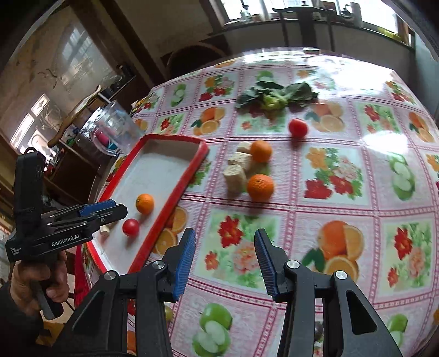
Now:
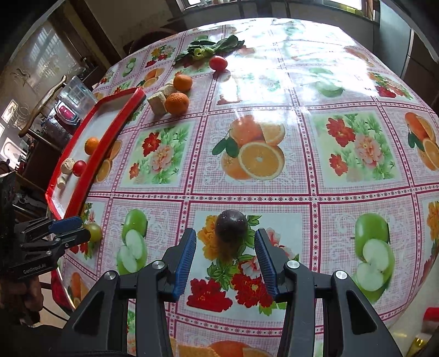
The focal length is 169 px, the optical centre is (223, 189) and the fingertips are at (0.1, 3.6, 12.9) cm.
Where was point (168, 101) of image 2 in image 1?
[254, 189]
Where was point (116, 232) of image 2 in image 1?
[192, 318]
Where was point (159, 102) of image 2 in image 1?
[237, 180]
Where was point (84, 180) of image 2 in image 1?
[143, 251]
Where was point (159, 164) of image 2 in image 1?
[243, 263]
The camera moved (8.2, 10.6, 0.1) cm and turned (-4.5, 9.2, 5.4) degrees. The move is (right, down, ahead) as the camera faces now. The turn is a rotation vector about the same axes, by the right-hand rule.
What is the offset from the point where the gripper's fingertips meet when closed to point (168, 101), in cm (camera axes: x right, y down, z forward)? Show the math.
Same point in image 1: (254, 189)
Lens distortion: too large to triangulate
Depth by eye: about 21.0 cm
Right of the camera: about -7.9 cm
Down from the camera: about -12.6 cm
Offset = (right, down, depth) - fingertips = (-7.9, -12.6, 21.0) - (0.1, 3.6, 12.9) = (-8.0, -16.2, 8.1) cm
Would the fingertips close on that exact spot? no
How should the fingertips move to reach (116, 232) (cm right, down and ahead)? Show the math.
Same point in image 1: (192, 318)
Lens distortion: too large to triangulate
Depth by eye: about 17.7 cm
Right of the camera: about -13.6 cm
Down from the camera: about 5.5 cm
Offset = (right, down, depth) - fingertips = (-13.6, 5.5, 17.7) - (0.1, 3.6, 12.9) = (-13.7, 1.9, 4.8) cm
Would the fingertips close on that exact spot? no
